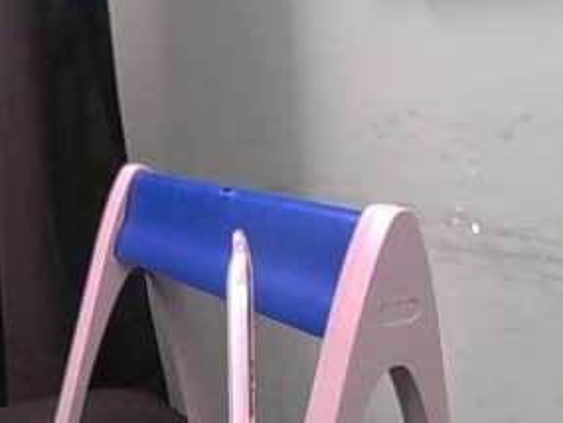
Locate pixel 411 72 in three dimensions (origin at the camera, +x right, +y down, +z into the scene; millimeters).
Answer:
(139, -151, 881)

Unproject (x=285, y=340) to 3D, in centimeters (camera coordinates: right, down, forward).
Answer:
(0.4, 18.6, 111.4)

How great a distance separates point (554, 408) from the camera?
2.506 feet

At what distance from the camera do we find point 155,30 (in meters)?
1.345

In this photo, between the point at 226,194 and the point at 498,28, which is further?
the point at 498,28

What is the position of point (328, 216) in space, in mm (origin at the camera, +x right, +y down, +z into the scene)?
(24, 3, 419)

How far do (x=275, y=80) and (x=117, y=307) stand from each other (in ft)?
1.409

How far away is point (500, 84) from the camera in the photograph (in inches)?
31.05

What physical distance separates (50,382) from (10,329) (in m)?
0.087

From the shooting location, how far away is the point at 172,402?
1275mm

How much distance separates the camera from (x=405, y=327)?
0.398 meters

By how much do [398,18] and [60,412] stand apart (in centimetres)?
56.2

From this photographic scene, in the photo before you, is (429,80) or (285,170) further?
(285,170)

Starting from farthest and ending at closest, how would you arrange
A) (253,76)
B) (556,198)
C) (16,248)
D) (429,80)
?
(253,76) > (16,248) > (429,80) > (556,198)

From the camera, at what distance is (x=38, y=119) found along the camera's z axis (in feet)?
3.149

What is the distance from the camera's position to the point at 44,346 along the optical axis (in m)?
0.972

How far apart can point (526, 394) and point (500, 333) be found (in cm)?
6.5

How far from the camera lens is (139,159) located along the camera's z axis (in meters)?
1.439

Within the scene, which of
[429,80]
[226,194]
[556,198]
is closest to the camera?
[226,194]

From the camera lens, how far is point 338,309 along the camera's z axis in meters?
0.388

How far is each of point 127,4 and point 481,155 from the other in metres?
0.835

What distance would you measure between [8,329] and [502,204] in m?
0.612

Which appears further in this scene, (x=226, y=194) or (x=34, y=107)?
(x=34, y=107)
